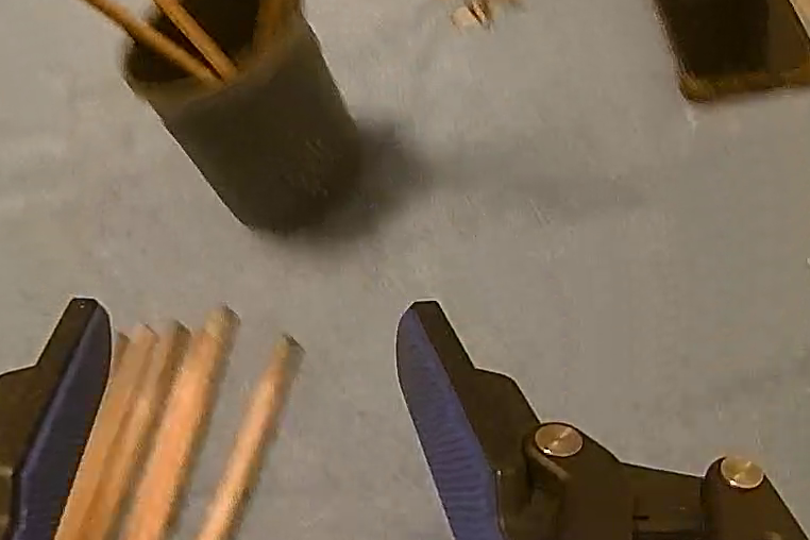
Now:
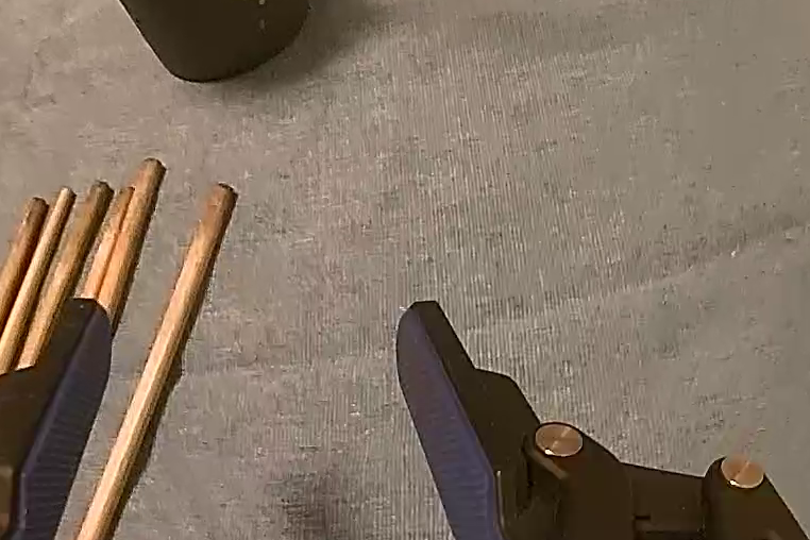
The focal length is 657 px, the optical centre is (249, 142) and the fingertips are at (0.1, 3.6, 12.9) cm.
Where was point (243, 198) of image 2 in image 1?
[304, 348]
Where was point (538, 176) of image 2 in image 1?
[562, 338]
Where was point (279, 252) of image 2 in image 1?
[336, 399]
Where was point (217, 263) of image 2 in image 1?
[283, 406]
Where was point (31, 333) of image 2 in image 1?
[118, 457]
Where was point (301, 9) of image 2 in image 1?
[355, 165]
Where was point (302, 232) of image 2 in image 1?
[356, 382]
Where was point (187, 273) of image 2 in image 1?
[257, 413]
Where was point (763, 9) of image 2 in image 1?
[777, 168]
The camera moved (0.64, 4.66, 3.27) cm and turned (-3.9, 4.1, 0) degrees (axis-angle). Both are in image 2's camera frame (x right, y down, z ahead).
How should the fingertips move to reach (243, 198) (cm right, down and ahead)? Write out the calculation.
In image 1: (304, 348)
Lens distortion: too large to triangulate
Estimated depth ≈ 23.5 cm
Right of the camera = (x − centre x) × depth ÷ focal length = (243 − 249) × 23.5 ÷ 657 = -0.2 cm
Down from the camera = (y − centre y) × depth ÷ focal length = (198 − 142) × 23.5 ÷ 657 = 2.0 cm
Offset = (right, down, depth) − fingertips = (-0.2, 2.0, 23.5) − (0.1, 3.6, 12.9) = (-0.3, -1.6, 10.6) cm
Would closing now pinch that exact spot? no
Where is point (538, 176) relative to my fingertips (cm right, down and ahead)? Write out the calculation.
In image 1: (562, 338)
Lens distortion: too large to triangulate
Estimated depth ≈ 19.5 cm
Right of the camera ≈ 9.2 cm
Down from the camera ≈ 1.1 cm
Offset = (right, down, depth) − fingertips = (9.2, 1.1, 19.5) − (0.1, 3.6, 12.9) = (9.1, -2.5, 6.6) cm
Would closing now pinch that exact spot? no
